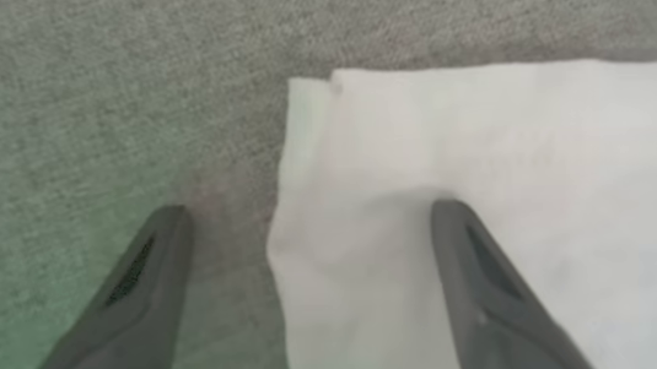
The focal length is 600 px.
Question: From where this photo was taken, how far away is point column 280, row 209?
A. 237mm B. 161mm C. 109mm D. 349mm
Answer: C

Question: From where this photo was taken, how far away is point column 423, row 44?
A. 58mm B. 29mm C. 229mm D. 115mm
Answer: D

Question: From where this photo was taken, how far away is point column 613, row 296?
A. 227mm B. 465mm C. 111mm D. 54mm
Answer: C

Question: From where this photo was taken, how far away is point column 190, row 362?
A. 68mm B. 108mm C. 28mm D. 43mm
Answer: B

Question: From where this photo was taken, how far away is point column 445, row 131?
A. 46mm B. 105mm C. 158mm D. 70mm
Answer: B

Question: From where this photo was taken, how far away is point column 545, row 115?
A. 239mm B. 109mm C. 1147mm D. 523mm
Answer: B

